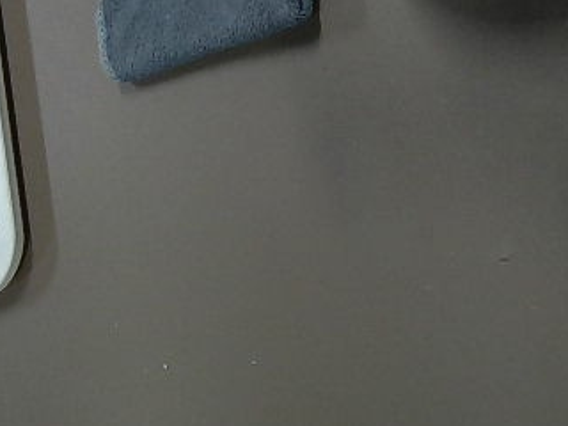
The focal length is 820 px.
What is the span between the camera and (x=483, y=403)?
0.325 m

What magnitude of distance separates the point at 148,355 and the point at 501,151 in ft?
0.679

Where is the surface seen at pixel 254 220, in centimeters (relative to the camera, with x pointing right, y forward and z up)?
(-1.4, 38.4, -0.4)

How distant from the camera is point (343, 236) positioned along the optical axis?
0.359 m

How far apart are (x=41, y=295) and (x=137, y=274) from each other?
73 mm

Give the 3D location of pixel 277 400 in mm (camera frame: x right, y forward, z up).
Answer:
(-3, 377, -85)

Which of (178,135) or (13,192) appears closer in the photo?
(178,135)

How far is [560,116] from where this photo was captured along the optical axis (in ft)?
1.015

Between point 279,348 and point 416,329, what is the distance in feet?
0.225

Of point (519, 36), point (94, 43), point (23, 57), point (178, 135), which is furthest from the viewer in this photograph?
point (23, 57)

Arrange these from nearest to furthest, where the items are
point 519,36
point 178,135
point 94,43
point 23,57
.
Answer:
point 519,36, point 178,135, point 94,43, point 23,57

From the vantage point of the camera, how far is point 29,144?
1.536 feet

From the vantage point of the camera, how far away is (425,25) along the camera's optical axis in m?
0.339

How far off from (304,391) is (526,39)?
0.584ft

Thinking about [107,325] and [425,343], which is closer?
[425,343]

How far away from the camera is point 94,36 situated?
441mm

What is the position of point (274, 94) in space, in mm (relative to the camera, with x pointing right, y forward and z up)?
(-5, 379, 55)

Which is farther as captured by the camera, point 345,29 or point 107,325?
point 107,325

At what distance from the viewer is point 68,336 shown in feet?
1.478

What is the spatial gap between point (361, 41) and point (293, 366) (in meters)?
0.148

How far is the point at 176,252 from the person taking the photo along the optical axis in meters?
0.410

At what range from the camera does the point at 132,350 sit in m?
0.425

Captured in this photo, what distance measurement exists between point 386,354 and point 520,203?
0.086 meters
